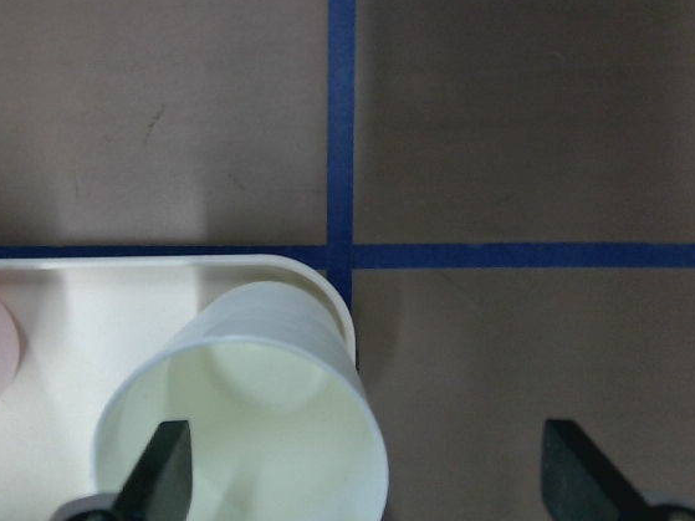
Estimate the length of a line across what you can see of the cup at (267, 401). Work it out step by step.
True size ≈ 6.7 cm
Edge pixels: (110, 401), (366, 401)
Size in pixels = 366 − 110 = 256 px
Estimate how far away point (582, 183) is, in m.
0.218
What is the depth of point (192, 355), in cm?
22.5
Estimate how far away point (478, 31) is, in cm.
20.7
